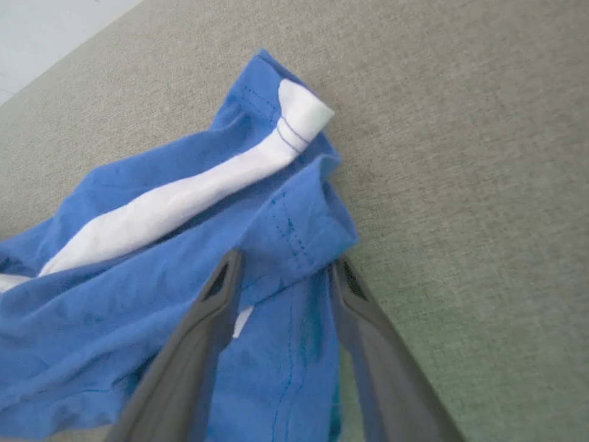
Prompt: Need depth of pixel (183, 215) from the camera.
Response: 12.5cm

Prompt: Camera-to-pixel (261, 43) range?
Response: 17.6cm

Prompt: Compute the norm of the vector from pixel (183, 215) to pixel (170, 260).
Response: 2.0cm

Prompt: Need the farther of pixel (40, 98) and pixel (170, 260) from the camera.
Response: Pixel (40, 98)

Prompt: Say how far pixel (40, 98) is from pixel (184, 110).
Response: 22.5cm

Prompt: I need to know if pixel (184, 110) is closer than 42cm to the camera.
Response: Yes

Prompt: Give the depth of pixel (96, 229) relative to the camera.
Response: 12.9cm

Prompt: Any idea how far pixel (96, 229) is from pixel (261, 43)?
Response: 13.5cm

